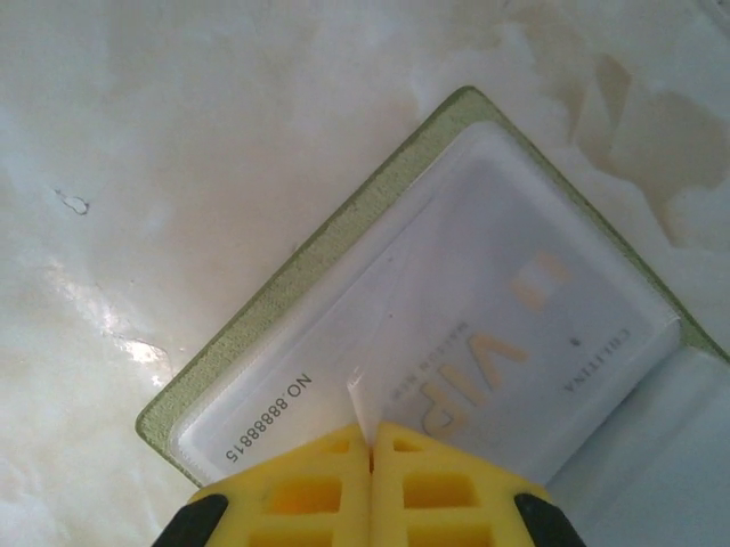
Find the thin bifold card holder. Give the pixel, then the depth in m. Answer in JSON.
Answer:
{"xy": [307, 256], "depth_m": 0.099}

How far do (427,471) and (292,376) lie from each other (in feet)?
0.127

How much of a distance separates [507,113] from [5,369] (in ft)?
0.408

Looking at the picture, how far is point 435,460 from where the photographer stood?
2.89 inches

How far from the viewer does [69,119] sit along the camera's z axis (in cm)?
9.5

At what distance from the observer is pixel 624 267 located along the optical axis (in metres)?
0.099

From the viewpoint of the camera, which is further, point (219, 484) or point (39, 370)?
point (39, 370)

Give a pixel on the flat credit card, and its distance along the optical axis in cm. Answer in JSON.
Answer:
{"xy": [502, 343], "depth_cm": 9.7}

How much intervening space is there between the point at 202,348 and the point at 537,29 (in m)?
0.102

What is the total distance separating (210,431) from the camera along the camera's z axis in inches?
3.93

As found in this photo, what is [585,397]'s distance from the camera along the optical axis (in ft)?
0.322

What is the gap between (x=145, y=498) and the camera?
101 millimetres

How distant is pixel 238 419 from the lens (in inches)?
3.91

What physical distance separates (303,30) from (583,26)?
0.202ft

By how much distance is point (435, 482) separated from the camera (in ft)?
0.233

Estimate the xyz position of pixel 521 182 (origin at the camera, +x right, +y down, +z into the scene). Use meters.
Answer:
(0.035, -0.021, 0.099)

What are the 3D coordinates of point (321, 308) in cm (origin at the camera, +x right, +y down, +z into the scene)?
(-1.0, 0.7, 9.9)

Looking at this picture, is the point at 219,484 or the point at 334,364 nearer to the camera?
the point at 219,484
